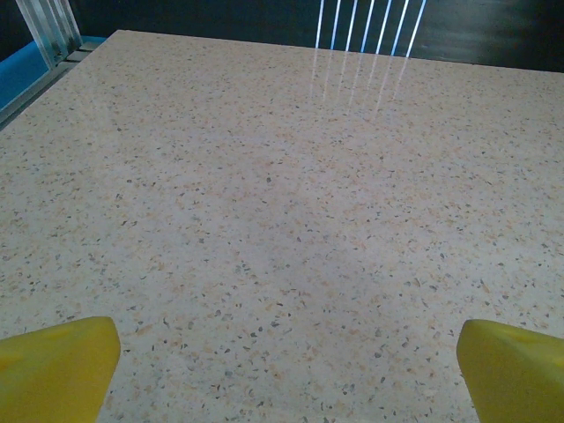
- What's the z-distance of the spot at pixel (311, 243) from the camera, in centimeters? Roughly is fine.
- 21 cm.
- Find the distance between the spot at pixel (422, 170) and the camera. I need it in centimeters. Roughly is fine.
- 27 cm.
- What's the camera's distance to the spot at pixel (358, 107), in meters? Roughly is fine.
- 0.33 m.
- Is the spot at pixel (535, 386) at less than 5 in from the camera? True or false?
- True.
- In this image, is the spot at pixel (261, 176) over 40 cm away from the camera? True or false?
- False.
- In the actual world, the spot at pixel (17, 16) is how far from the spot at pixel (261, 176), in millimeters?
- 373 mm.
